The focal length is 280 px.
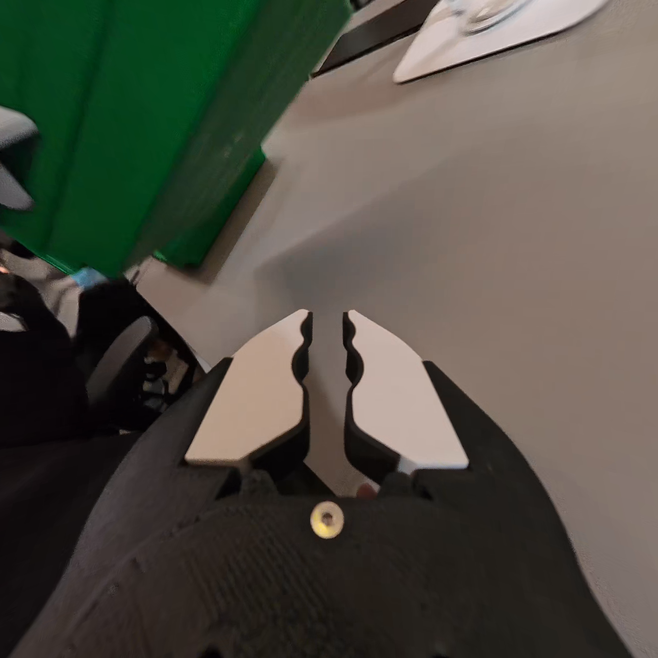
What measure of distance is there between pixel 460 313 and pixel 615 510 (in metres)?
0.133

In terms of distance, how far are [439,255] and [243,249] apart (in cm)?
32.9

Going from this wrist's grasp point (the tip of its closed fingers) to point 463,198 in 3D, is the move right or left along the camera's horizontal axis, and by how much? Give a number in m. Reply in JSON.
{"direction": "right", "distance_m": 0.124}

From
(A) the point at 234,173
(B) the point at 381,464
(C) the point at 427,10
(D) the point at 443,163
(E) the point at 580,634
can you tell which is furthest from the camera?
(C) the point at 427,10

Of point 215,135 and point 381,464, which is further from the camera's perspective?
point 215,135

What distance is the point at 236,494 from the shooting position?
6.4 cm

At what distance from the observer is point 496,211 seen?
22.9 cm

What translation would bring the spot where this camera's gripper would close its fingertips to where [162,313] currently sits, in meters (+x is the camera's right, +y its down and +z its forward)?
(-0.326, -0.024, 0.398)

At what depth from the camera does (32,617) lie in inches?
6.86

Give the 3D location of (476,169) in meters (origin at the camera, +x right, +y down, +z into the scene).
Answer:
(0.137, -0.149, 0.257)

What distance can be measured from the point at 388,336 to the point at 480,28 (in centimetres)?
44.1

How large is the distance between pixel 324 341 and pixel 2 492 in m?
0.300

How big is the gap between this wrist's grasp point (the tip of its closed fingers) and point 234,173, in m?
0.266

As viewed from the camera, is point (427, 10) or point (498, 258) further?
point (427, 10)

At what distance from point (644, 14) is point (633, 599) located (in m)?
0.406

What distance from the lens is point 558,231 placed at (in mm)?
196

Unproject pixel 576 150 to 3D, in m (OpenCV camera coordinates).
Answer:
(0.190, -0.136, 0.212)

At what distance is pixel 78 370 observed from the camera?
1.245ft

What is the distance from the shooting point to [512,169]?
0.776 feet

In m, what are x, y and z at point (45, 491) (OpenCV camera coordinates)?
(-0.247, 0.142, 0.241)

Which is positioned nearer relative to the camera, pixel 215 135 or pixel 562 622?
pixel 562 622

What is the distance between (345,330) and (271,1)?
6.74 inches

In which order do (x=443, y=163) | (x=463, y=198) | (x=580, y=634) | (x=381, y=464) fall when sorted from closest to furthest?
(x=580, y=634) → (x=381, y=464) → (x=463, y=198) → (x=443, y=163)

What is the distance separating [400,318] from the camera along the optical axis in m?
0.240

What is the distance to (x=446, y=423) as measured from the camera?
7.4cm

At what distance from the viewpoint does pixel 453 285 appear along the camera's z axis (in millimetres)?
225

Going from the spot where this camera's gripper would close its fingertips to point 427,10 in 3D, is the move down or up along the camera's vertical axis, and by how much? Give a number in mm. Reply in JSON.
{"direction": "up", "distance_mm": 482}
